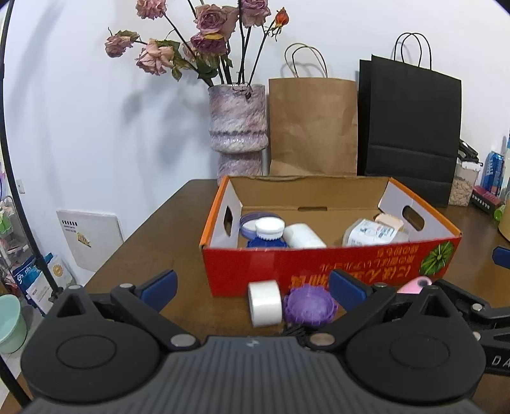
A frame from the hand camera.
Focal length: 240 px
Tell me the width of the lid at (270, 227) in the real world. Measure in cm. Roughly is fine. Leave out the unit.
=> 4
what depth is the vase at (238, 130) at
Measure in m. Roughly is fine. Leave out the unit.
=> 0.46
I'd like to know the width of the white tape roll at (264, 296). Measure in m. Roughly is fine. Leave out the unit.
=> 0.03
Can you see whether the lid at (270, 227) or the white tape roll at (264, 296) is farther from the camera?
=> lid
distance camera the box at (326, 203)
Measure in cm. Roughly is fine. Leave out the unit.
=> 45
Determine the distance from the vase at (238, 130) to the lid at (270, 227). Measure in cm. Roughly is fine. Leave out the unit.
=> 24
